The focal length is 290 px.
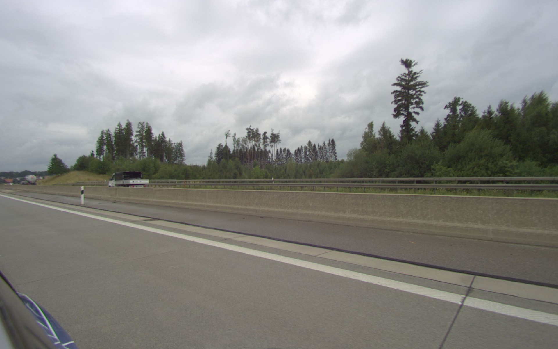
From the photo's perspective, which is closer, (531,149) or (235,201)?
(235,201)

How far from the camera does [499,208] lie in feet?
19.7

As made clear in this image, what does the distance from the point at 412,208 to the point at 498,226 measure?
5.55 ft

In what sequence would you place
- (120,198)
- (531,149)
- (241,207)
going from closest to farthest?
1. (241,207)
2. (120,198)
3. (531,149)

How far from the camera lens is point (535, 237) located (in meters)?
5.57

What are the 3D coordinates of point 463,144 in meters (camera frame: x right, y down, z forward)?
(24.93, -3.72, 38.31)

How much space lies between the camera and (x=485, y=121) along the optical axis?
4184 cm

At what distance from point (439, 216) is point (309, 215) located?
3.56m

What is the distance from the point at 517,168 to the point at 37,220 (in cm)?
4321

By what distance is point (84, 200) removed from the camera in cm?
2159

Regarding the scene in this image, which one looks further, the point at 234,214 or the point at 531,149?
the point at 531,149

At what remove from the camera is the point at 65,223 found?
34.0ft

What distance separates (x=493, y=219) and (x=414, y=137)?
5576 centimetres

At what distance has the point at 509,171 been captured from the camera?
33.8 metres

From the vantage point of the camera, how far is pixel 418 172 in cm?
4141

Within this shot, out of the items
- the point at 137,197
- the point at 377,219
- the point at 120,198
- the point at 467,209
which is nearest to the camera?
the point at 467,209

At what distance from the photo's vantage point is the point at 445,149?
1829 inches

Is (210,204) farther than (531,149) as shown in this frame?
No

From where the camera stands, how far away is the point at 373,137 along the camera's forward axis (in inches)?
2132

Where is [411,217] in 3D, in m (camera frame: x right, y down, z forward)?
(3.35, 1.05, 7.08)

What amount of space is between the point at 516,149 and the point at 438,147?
395 inches

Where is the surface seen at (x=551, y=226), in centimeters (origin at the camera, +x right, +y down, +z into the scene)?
(525, 98, 550)

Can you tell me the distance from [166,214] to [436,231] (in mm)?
9773
